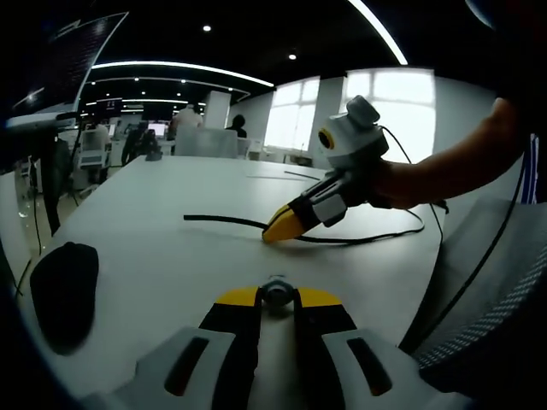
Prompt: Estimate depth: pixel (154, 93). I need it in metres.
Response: It's roughly 4.41m from the lens.

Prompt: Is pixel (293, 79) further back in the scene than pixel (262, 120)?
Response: no

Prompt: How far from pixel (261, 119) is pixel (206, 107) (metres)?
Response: 2.17m or so.

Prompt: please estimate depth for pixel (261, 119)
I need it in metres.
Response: I'd estimate 4.80m.

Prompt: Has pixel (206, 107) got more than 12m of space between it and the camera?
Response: no

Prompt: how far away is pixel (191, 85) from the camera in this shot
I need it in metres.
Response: The camera is 4.71m from pixel (191, 85).

